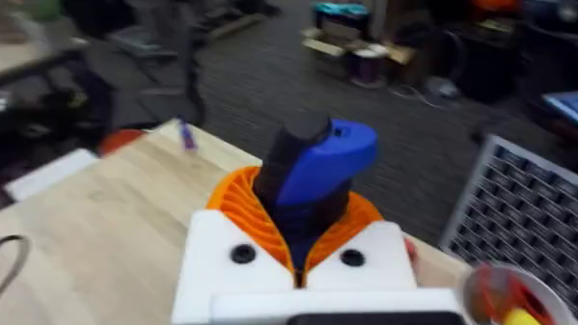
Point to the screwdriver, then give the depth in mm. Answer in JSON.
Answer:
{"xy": [314, 173], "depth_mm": 145}

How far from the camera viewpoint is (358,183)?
227.5 centimetres

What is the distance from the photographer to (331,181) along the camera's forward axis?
0.485 feet

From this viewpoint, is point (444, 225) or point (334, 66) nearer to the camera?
point (444, 225)

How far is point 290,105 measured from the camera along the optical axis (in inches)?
121.01

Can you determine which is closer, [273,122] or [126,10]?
[273,122]

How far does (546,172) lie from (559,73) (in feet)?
2.492

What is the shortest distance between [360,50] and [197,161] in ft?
8.931

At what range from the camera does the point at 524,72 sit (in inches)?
79.01

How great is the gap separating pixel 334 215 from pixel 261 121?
2.764 metres

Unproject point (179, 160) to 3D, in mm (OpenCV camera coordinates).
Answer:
(-294, -5, 952)

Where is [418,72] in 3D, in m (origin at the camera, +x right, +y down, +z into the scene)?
(1.208, -0.841, 3.285)

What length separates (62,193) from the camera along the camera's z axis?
855 millimetres

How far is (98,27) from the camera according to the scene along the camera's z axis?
3.718 metres

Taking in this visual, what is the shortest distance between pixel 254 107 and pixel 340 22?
129.2 centimetres

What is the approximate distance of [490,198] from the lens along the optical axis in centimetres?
155.0

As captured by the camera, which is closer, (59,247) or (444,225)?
(59,247)

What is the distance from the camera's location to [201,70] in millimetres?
3714
